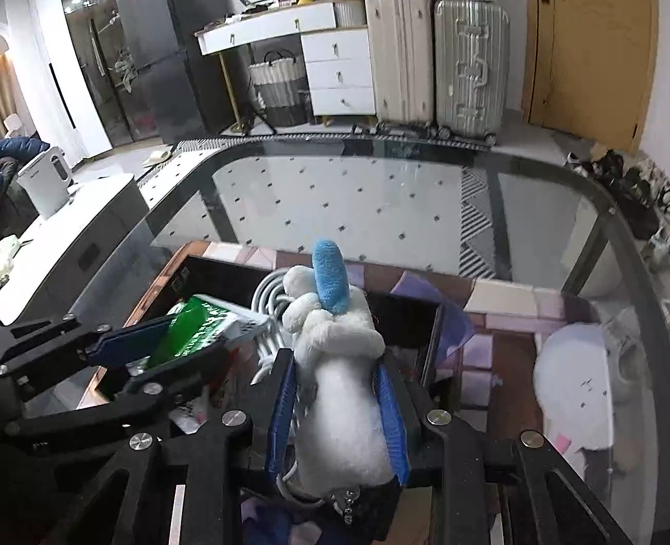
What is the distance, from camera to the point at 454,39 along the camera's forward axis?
1.017m

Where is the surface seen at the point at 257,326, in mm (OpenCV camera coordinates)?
(-38, 26, 148)

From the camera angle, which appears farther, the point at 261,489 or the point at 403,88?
the point at 403,88

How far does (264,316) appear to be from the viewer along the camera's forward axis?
5.96 inches

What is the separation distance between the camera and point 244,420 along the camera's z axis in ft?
0.244

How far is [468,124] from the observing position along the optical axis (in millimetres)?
1301

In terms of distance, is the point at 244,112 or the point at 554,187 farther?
the point at 244,112

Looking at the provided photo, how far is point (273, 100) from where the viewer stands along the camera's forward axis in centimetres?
162.9

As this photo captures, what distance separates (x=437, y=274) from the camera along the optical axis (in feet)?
0.867

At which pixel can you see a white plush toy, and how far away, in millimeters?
(341, 389), 102 millimeters

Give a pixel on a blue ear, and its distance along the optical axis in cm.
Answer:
(329,276), 12.6 cm

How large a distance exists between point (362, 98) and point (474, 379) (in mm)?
1566

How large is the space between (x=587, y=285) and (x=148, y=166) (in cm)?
220.8

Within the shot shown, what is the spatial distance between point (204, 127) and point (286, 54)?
27.73 inches

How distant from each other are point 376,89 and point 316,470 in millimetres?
1603

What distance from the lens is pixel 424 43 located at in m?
1.089

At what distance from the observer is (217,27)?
125.1 centimetres

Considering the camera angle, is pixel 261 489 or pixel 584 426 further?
pixel 584 426

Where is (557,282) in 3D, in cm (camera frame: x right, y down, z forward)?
(22.0, 0.8, 25.5)
